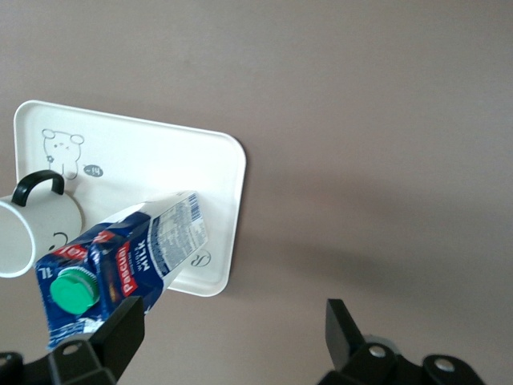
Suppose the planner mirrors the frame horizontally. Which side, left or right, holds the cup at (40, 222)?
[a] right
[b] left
[a]
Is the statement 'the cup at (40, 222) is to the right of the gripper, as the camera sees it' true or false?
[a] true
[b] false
[b]
